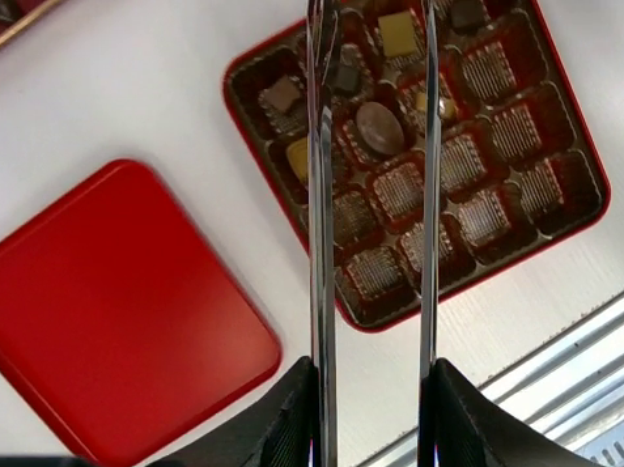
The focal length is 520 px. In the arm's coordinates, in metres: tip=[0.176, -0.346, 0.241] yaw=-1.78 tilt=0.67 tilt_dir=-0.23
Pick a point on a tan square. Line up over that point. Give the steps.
Tan square: pixel (397, 26)
Going straight down, the gripper lands at: (369, 273)
Offset right in the picture: about 0.018 m
Offset up in the picture: about 0.157 m
Picture right, in the arm's axes = (cos(yaw), sin(yaw)) = (cos(-1.78), sin(-1.78)) = (-0.208, -0.978)
Picture up, in the arm's axes = (-sin(yaw), cos(yaw)) = (0.978, -0.208)
Move = offset right * picture right + offset up * picture up = 0.018 * (-0.208, -0.978) + 0.157 * (0.978, -0.208) = (0.150, -0.050) m
New position = tip + move = (0.176, -0.346) + (0.150, -0.050) = (0.326, -0.396) m
Distance to move = sqrt(0.150^2 + (-0.050)^2) = 0.158 m
Lined up before the move (within 0.02 m)? 0.158 >= 0.02, so no
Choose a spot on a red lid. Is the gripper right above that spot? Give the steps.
Red lid: pixel (105, 308)
Going straight down, the gripper lands at: (369, 273)
Offset right in the picture: about -0.194 m
Offset up in the picture: about -0.026 m
Picture right, in the arm's axes = (cos(yaw), sin(yaw)) = (cos(-1.78), sin(-1.78)) = (-0.208, -0.978)
Picture up, in the arm's axes = (-sin(yaw), cos(yaw)) = (0.978, -0.208)
Move = offset right * picture right + offset up * picture up = -0.194 * (-0.208, -0.978) + (-0.026) * (0.978, -0.208) = (0.015, 0.195) m
New position = tip + move = (0.176, -0.346) + (0.015, 0.195) = (0.191, -0.151) m
Distance to move = sqrt(0.015^2 + 0.195^2) = 0.196 m
Lined up (within 0.02 m)? 0.196 >= 0.02, so no
